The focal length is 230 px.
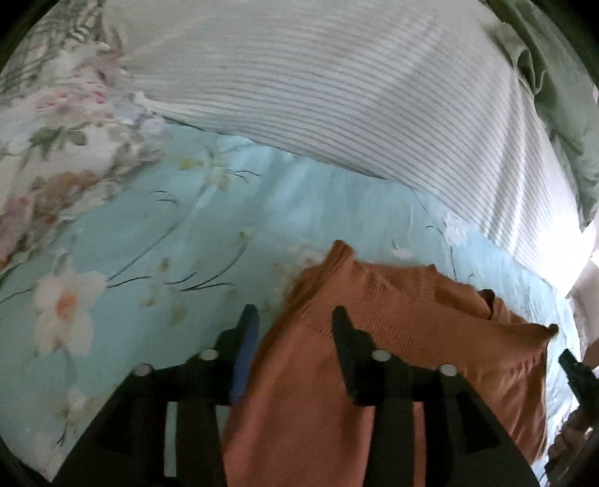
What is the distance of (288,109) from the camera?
0.768ft

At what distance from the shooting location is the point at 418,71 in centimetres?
16.2

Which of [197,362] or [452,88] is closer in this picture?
[197,362]

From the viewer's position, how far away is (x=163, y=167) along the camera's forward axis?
0.215m

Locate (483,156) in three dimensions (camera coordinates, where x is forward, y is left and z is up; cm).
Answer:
(21.0, -24.8, 12.5)

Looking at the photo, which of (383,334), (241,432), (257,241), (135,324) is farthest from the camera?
(257,241)

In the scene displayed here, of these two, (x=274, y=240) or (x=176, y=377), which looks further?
(x=274, y=240)

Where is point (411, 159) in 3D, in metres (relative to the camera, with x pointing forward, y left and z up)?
(0.248, -0.146, 0.115)

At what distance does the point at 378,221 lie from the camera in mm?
241

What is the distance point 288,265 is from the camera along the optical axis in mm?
192

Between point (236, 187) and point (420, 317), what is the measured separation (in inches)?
8.41

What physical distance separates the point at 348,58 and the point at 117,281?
11.88 inches

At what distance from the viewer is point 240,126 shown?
10.15 inches

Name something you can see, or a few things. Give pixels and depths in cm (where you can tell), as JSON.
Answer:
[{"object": "orange knit garment", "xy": [393, 337], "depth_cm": 16.2}, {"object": "light blue floral bedsheet", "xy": [150, 244], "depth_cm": 17.1}, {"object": "white striped pillow", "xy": [337, 94], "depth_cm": 20.9}, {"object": "green cloth", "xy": [554, 75]}]

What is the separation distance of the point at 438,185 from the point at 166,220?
0.327 metres

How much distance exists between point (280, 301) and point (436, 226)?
230 mm

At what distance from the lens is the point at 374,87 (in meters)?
0.192

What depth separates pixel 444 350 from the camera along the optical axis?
0.161 meters
